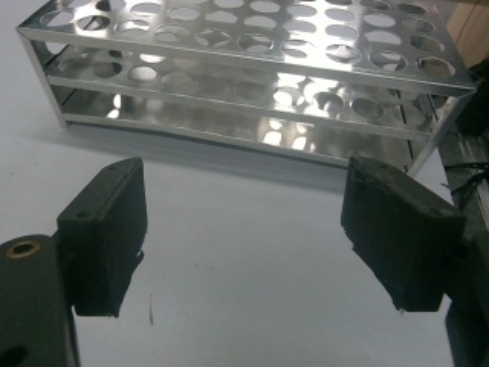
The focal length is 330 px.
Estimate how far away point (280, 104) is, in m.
0.191
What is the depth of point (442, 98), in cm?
17.0
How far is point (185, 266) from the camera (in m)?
0.174
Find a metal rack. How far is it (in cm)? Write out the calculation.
Position in the image: (179, 84)
Opposite edges: (29, 56), (470, 93)
Apparent size = sqrt((470 - 29)^2 + (93 - 56)^2) = 443 px
Physical size ≈ 24.2 cm
Depth = focal length * physical size / apparent size = 330 * 24.2 / 443 = 18.0 cm
